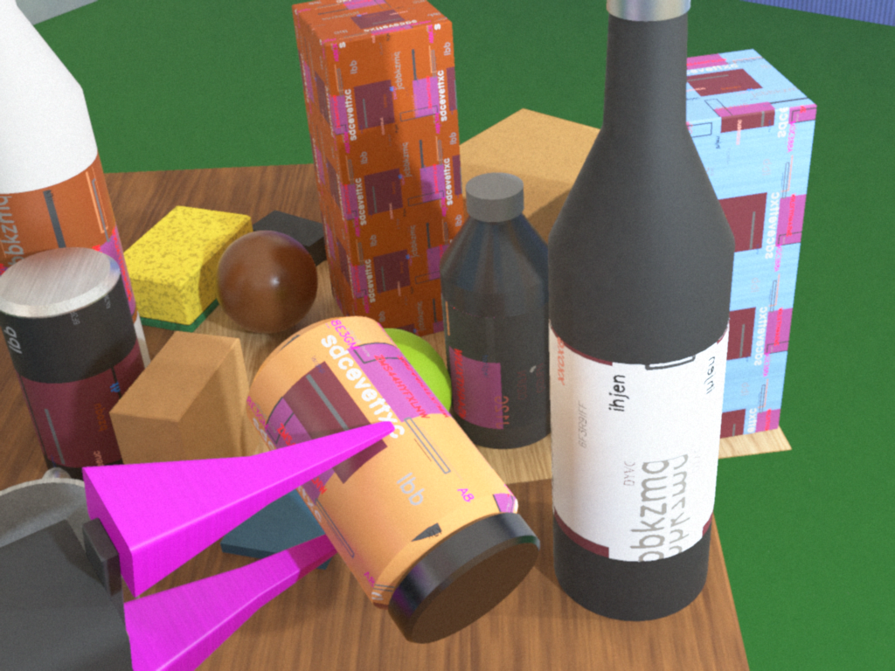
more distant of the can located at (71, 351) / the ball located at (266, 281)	the ball
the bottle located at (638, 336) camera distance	47 centimeters
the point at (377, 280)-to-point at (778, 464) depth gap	129 centimeters
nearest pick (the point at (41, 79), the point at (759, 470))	the point at (41, 79)
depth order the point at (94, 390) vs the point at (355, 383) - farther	the point at (94, 390)
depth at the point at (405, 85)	67 centimeters
